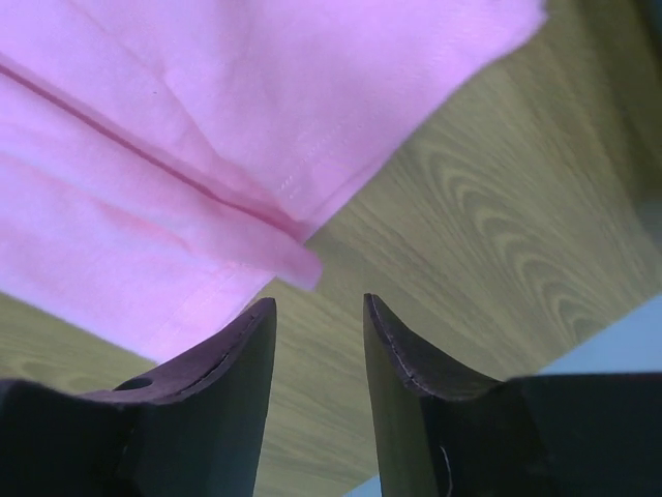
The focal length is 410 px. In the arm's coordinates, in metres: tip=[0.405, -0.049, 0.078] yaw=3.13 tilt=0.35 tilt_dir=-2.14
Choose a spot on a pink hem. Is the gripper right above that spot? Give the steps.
Pink hem: at (208, 155)
Going straight down, the gripper lands at: (300, 232)
Error right in the picture ≈ -0.034 m
Error up in the picture ≈ 0.041 m
Picture right, in the arm's axes = (cos(yaw), sin(yaw)) = (cos(3.13), sin(3.13)) = (-1.000, 0.012)
Picture up, in the arm's axes = (-sin(yaw), cos(yaw)) = (-0.012, -1.000)
Move = error right × picture right + error up × picture up = -0.034 × (-1.000, 0.012) + 0.041 × (-0.012, -1.000) = (0.034, -0.041) m
New position = tip + move = (0.405, -0.049) + (0.034, -0.041) = (0.439, -0.090) m
Length of the move = √(0.034² + (-0.041)²) = 0.053 m
Lined up (within 0.02 m)? 0.053 ≥ 0.02, so no
